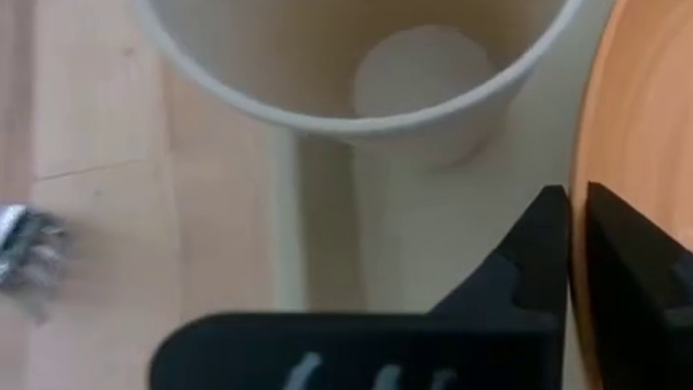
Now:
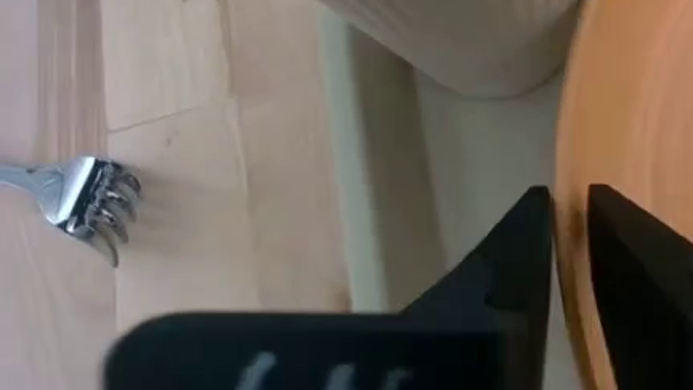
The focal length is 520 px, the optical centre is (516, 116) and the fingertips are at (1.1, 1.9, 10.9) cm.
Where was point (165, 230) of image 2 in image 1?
[90, 283]
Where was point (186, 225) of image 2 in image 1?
[113, 278]
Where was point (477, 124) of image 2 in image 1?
[413, 192]
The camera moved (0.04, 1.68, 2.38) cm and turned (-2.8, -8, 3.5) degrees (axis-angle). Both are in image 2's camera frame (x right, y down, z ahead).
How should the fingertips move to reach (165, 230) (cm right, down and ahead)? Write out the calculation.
Same point in image 1: (90, 283)
Lens distortion: small
With the camera's turn undone = (90, 283) rotated by (2.8, 8, -3.5) degrees = (213, 262)
Shift in x = 213 - 165 = 48 px
Pixels from centre = 213 - 516 = -303 px
Depth = (focal length · move right - pixels from centre · move ahead) / shift = (520 · 0.04 - (-303) · 2.38) / 48 = (20.8 - (-721.14)) / 48 = 741.94 / 48 = 15.5 cm
Right of the camera = (x - centre x) · depth / focal length = (165 - 516) · 15.5 / 520 = -10.5 cm
Down from the camera = (y - centre y) · depth / focal length = (230 - 116) · 15.5 / 520 = 3.4 cm
From the fingertips = (right, down, depth) - fingertips = (-10.5, 3.4, 15.5) - (1.1, 1.9, 10.9) = (-11.6, 1.5, 4.6) cm
Between the fingers? no
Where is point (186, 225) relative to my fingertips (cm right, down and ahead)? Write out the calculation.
Same point in image 1: (113, 278)
Lens distortion: small
With the camera's turn undone = (113, 278) rotated by (2.8, 8, -3.5) degrees = (231, 257)
Shift in x = 231 - 186 = 45 px
Pixels from centre = 231 - 516 = -285 px
Depth = (focal length · move right - pixels from centre · move ahead) / shift = (520 · 0.04 - (-285) · 2.38) / 45 = (20.8 - (-678.3)) / 45 = 699.1 / 45 = 15.5 cm
Right of the camera ≈ -10.0 cm
Down from the camera ≈ 3.3 cm
From the fingertips = (right, down, depth) - fingertips = (-10.0, 3.3, 15.5) - (1.1, 1.9, 10.9) = (-11.1, 1.4, 4.6) cm
Between the fingers? no
